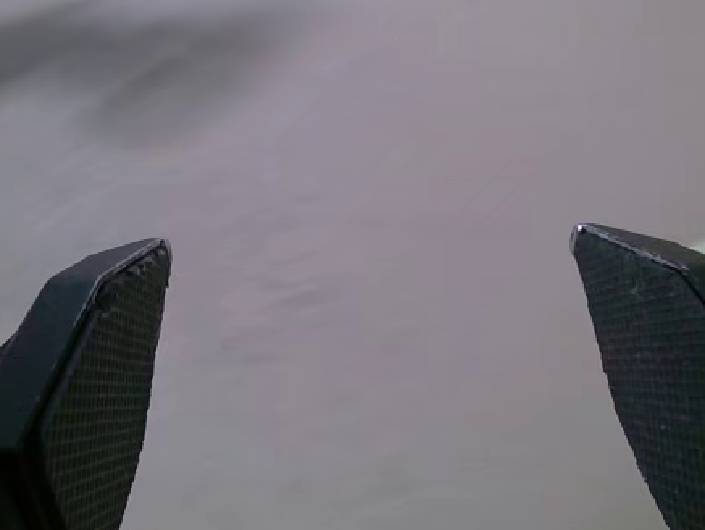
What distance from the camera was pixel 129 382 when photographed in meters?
0.08

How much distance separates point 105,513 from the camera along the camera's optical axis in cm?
7.4

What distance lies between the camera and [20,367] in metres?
0.06

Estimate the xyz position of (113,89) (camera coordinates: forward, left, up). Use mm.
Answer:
(322, 126, 92)

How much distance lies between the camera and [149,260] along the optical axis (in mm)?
92

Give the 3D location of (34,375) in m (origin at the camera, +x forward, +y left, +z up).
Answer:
(0.063, 0.032, -0.011)

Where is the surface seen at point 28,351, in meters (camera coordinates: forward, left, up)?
(0.065, 0.034, -0.009)

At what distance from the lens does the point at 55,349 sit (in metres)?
0.07

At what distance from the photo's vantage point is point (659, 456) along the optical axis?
0.08m

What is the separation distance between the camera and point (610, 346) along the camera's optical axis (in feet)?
0.32

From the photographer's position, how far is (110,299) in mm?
75

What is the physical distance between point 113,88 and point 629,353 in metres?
0.30

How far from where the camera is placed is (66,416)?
64mm
